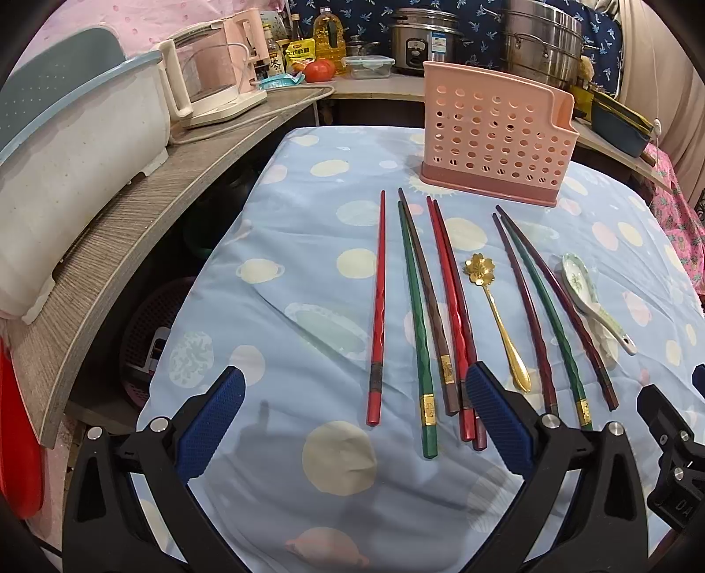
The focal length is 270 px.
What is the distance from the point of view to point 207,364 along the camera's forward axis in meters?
0.178

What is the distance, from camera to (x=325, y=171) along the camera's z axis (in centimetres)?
33.4

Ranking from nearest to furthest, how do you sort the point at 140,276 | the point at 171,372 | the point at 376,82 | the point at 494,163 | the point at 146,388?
1. the point at 171,372
2. the point at 494,163
3. the point at 146,388
4. the point at 140,276
5. the point at 376,82

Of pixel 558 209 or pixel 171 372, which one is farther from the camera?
pixel 558 209

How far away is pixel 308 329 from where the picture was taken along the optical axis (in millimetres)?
190

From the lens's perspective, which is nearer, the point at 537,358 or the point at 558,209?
the point at 537,358

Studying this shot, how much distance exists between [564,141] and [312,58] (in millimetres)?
865

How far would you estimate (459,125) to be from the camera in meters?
0.232

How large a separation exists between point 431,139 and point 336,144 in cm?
18.4

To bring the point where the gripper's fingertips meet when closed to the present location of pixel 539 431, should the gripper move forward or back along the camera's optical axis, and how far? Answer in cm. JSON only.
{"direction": "back", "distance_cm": 7.2}

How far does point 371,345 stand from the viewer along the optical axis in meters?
0.179

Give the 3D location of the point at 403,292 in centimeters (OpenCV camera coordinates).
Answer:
(3.9, 0.5, 20.5)

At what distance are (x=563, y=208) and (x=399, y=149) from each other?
0.819ft

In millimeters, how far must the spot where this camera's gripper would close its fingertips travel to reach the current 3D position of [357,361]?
45

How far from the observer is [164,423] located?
0.061 m

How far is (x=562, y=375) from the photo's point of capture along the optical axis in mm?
147

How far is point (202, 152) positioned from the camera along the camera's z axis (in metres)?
0.297

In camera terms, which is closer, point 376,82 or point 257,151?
point 257,151

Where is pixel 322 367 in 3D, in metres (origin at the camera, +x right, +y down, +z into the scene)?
(-0.020, 0.054, 0.172)

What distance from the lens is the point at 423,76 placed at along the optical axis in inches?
26.10

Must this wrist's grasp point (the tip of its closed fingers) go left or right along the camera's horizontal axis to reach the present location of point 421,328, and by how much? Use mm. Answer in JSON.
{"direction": "right", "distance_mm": 47}

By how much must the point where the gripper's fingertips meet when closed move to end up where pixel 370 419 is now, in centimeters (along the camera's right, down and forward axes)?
(1.1, 4.3, 1.4)

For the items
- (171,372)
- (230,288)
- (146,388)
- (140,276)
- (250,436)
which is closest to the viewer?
(250,436)

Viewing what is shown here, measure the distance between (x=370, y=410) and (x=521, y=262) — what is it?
0.607 feet

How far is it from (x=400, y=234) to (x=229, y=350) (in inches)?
7.00

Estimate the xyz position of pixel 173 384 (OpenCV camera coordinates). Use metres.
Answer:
(-0.140, 0.077, 0.168)

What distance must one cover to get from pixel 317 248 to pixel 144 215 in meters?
0.192
